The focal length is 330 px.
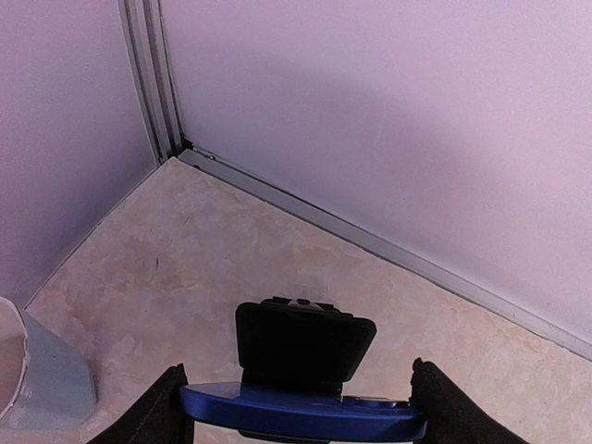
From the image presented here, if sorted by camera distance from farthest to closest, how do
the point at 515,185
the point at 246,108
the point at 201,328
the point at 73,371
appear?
1. the point at 246,108
2. the point at 201,328
3. the point at 515,185
4. the point at 73,371

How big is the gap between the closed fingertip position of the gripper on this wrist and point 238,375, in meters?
0.16

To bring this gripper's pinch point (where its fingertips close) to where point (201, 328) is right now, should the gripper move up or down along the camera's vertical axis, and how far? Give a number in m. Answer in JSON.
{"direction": "down", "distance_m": 0.038}

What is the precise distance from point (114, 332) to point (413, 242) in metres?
0.30

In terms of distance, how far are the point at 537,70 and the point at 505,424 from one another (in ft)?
0.93

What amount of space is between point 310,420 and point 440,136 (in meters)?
0.22

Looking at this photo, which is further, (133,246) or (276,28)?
(133,246)

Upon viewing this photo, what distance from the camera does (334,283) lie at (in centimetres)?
28.9

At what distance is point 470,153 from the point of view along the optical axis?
222 millimetres

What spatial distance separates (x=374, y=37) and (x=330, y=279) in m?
0.20

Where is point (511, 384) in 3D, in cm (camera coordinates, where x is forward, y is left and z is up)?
(23.3, -20.1, -15.1)

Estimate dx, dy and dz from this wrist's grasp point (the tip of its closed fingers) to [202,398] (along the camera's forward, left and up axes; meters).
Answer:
(-0.029, 0.023, 0.010)

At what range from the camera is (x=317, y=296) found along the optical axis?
0.28 m

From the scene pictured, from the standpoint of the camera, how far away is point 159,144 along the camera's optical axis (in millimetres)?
385

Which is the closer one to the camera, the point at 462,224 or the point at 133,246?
the point at 462,224

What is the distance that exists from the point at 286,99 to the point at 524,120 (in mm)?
197

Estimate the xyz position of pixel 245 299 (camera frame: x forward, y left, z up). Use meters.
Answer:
(0.274, 0.044, -0.066)

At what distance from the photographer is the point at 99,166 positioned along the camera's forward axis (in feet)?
1.07

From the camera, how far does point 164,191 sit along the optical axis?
0.34 metres

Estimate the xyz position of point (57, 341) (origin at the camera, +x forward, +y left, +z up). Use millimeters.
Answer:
(166, 159, -79)

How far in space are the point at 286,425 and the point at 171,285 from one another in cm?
23.9

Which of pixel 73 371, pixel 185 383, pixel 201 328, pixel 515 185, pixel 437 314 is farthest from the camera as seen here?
pixel 437 314

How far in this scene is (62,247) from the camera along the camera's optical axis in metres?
0.31

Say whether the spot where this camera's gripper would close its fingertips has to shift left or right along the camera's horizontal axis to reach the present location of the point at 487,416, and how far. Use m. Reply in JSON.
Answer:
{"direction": "right", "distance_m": 0.043}

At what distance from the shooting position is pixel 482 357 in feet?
0.82

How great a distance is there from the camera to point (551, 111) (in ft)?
0.54

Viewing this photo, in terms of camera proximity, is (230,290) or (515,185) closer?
(515,185)
